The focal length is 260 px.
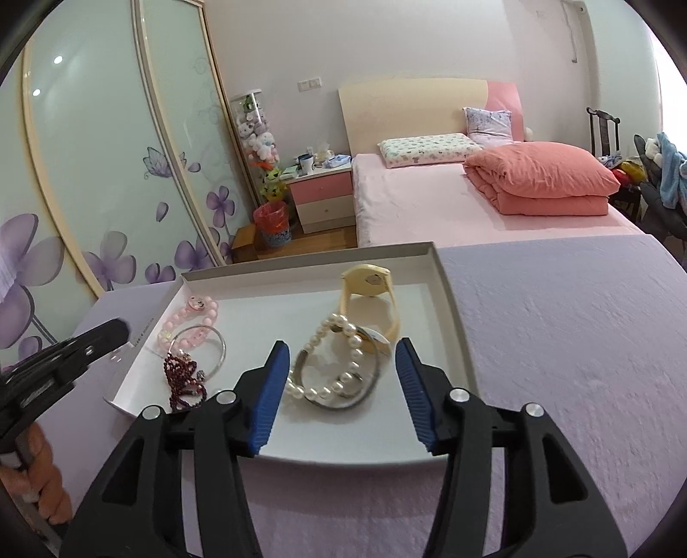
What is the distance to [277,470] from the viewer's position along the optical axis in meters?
0.14

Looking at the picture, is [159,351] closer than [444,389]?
No

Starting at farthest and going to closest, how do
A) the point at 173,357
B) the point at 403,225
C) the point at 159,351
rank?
the point at 403,225
the point at 159,351
the point at 173,357

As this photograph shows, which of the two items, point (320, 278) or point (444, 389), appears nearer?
point (444, 389)

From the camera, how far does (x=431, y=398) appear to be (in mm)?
77

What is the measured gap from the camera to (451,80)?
1.45 m

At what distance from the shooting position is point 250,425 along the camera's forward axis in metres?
0.07

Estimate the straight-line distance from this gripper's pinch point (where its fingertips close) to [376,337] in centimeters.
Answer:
7.0

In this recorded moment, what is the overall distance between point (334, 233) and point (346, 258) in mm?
1655

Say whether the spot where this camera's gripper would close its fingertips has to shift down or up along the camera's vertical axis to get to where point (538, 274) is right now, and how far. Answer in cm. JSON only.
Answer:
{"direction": "up", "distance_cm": 4.1}

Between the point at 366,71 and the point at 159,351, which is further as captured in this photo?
the point at 366,71

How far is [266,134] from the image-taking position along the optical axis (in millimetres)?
1690

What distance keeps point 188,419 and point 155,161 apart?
4.784ft

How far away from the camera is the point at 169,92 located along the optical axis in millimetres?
992

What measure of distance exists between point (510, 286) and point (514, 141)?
6.527ft

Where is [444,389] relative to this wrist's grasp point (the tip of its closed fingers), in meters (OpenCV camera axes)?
(0.033, 0.001, -0.050)

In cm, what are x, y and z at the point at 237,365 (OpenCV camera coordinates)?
(-9.7, 8.1, 22.3)

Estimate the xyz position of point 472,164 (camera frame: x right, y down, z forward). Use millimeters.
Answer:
(665, -587, 1153)

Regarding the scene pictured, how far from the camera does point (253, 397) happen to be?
7.7cm

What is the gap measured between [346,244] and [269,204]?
0.69m

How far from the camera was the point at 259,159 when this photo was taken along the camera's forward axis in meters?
1.78

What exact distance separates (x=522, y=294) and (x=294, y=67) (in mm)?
2121

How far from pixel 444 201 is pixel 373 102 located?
1.12 metres

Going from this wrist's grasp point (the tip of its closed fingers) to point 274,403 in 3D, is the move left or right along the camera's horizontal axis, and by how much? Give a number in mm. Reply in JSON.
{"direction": "left", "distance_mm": 26}

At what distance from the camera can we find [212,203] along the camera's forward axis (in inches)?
59.74

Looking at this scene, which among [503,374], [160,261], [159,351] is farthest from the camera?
[160,261]

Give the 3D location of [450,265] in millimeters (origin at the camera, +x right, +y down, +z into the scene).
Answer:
(120, -16, 280)
